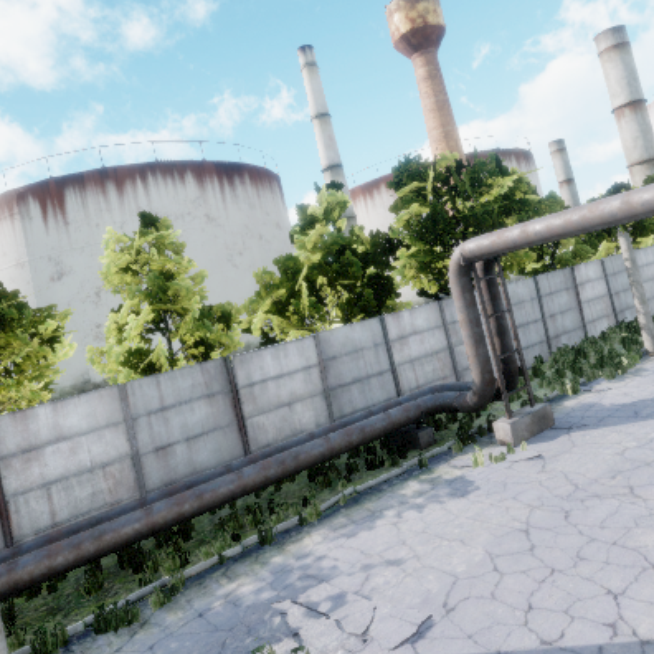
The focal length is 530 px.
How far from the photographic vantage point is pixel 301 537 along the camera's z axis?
37.4 feet

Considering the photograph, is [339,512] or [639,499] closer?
[639,499]

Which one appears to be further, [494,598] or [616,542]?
[616,542]

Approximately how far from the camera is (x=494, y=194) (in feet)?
68.1

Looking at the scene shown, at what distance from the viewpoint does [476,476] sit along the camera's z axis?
12287mm

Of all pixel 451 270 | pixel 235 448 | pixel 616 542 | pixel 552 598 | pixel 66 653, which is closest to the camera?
pixel 552 598

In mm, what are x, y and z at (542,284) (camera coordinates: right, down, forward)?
(9653, -1947, 23195)

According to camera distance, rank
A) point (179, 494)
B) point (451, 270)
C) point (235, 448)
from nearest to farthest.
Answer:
point (179, 494) → point (451, 270) → point (235, 448)

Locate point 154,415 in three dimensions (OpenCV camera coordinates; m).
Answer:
(-4.52, 2.25, 14.42)

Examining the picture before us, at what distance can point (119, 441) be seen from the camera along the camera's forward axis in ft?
45.7

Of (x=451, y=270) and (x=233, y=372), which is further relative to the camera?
(x=233, y=372)

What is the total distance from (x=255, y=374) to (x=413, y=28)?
6597cm

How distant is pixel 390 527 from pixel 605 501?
3.99m

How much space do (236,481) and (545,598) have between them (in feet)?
22.8

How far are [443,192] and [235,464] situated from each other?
53.2 feet

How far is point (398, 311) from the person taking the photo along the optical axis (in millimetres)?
18986

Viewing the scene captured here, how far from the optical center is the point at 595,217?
34.0ft

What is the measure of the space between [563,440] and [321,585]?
726 cm

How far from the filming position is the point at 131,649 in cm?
890

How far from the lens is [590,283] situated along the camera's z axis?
25382 mm

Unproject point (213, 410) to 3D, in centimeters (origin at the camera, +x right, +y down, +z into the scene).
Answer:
(-314, 225, 1525)

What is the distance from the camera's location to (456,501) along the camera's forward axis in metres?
11.3

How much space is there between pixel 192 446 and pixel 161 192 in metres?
69.1
